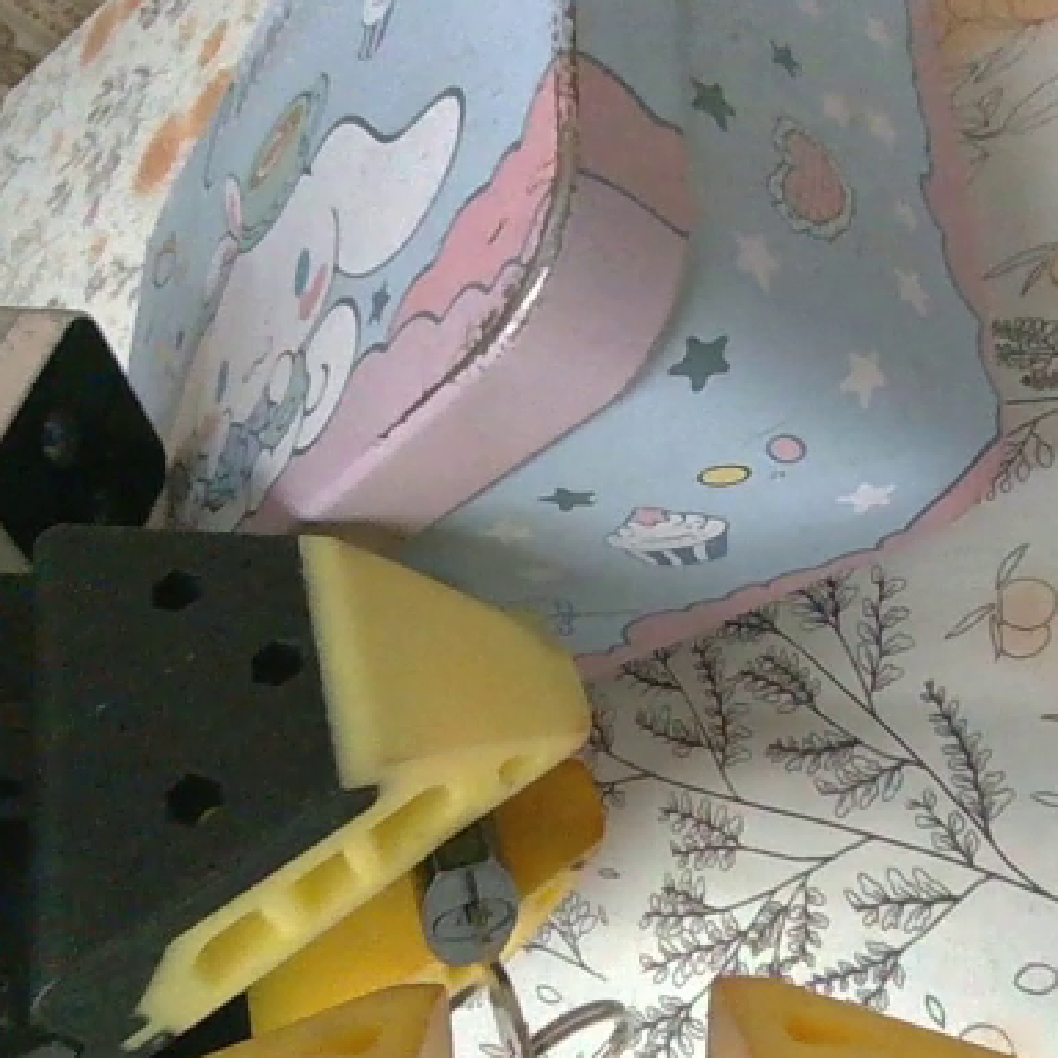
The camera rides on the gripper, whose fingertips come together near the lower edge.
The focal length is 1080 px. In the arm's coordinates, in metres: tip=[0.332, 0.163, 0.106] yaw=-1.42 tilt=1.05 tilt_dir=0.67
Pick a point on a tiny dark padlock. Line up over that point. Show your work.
Tiny dark padlock: at (464, 905)
Going straight down, the gripper lands at: (991, 1052)
Offset right in the image ≈ -0.039 m
Offset up in the image ≈ 0.018 m
Image right, in the arm's axes = (cos(yaw), sin(yaw)) = (cos(-1.42), sin(-1.42)) = (0.150, -0.989)
Image up, in the arm's axes = (-sin(yaw), cos(yaw)) = (0.989, 0.150)
Move = offset right × image right + offset up × image up = -0.039 × (0.150, -0.989) + 0.018 × (0.989, 0.150) = (0.012, 0.041) m
New position = tip + move = (0.332, 0.163) + (0.012, 0.041) = (0.344, 0.204) m
Distance to move = √(0.012² + 0.041²) = 0.043 m
Already lined up (within 0.02 m)? 0.043 ≥ 0.02, so no
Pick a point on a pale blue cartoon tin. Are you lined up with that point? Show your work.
Pale blue cartoon tin: at (588, 213)
Going straight down, the gripper lands at: (991, 1052)
Offset right in the image ≈ 0.015 m, after correcting for the viewing angle (in raw pixels, the point is left of the landing spot)
Offset up in the image ≈ 0.073 m
Image right, in the arm's axes = (cos(yaw), sin(yaw)) = (cos(-1.42), sin(-1.42)) = (0.150, -0.989)
Image up, in the arm's axes = (-sin(yaw), cos(yaw)) = (0.989, 0.150)
Move = offset right × image right + offset up × image up = 0.015 × (0.150, -0.989) + 0.073 × (0.989, 0.150) = (0.074, -0.004) m
New position = tip + move = (0.332, 0.163) + (0.074, -0.004) = (0.406, 0.159) m
Distance to move = √(0.074² + (-0.004)²) = 0.074 m
Lined up (within 0.02 m)? 0.074 ≥ 0.02, so no
